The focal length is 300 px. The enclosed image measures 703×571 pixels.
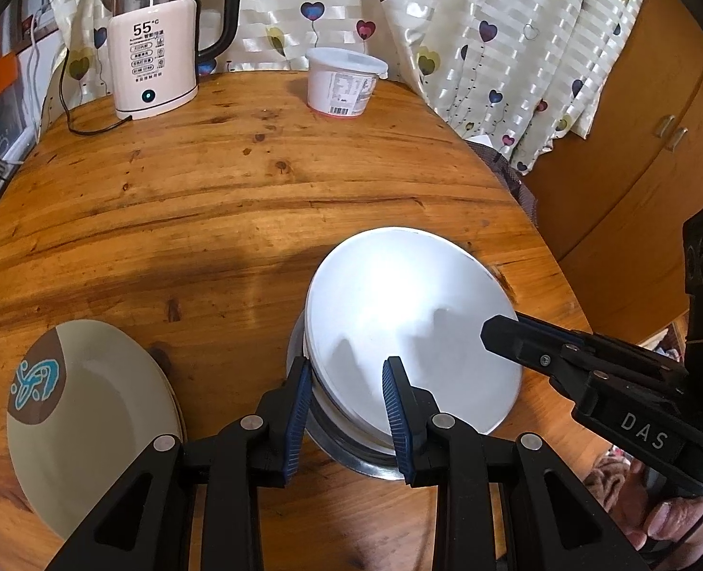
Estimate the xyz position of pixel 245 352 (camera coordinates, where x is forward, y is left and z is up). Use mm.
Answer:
(186, 71, -45)

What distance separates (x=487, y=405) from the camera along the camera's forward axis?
0.436 feet

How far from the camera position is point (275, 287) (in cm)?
21.7

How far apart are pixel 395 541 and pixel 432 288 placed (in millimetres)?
170

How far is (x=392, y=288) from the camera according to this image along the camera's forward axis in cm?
16.9

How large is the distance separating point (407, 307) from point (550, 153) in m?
1.009

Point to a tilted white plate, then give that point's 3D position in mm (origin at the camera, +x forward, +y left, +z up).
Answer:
(410, 324), at (174, -35, -23)

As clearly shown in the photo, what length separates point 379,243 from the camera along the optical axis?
153mm

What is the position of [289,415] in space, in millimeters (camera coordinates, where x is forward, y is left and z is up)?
(82, 19, -40)

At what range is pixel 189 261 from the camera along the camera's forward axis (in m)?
0.209

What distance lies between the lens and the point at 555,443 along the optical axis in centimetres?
19.8

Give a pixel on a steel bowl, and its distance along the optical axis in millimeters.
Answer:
[347, 453], 129 millimeters

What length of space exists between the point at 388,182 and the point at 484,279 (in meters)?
0.198

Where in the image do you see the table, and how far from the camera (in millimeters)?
[232,199], 252 millimeters

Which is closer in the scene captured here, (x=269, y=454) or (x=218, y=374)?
(x=269, y=454)

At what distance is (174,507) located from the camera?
4.6 cm

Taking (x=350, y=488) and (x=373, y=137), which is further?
(x=373, y=137)

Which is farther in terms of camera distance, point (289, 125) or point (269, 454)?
point (289, 125)

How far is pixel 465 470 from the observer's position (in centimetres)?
5.8

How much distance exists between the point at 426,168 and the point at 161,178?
318mm
